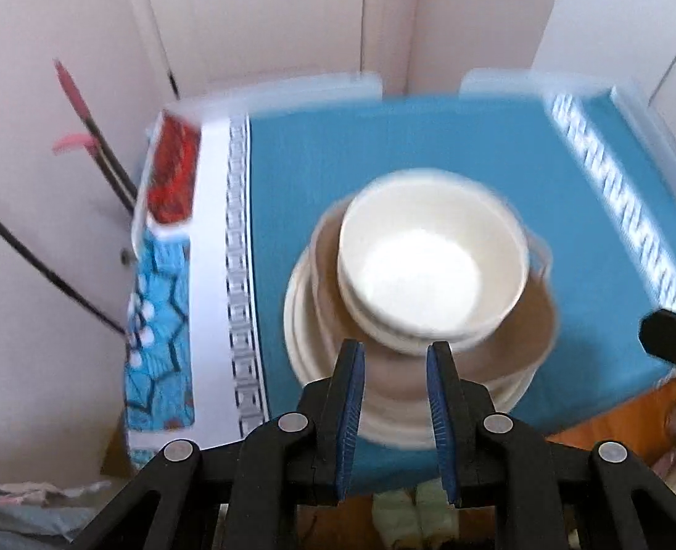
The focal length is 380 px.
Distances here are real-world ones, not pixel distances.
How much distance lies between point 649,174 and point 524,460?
526 mm

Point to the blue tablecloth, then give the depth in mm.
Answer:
[488,174], 385 mm

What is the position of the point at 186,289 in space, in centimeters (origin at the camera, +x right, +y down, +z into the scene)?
(-14.7, 1.4, 34.7)

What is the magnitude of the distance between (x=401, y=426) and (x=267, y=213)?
0.244 m

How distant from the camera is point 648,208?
350 millimetres

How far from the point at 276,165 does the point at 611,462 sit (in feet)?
1.338

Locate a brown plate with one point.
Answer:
[526, 334]

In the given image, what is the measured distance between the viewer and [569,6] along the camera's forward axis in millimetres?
388

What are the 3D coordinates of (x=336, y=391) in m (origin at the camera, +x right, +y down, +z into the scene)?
(-0.001, 0.030, 0.095)

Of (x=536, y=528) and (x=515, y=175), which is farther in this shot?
(x=515, y=175)

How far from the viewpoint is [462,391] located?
0.090 metres

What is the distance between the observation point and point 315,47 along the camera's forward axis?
1.098 m

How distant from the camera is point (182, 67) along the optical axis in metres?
1.061

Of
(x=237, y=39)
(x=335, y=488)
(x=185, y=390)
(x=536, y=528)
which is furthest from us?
(x=237, y=39)

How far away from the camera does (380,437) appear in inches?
9.90

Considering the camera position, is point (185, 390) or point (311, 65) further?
point (311, 65)

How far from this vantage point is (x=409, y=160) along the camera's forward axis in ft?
1.319

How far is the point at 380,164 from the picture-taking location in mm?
401

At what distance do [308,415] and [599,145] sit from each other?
51.1 centimetres

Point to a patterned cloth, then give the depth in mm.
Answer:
(156, 334), 325 mm
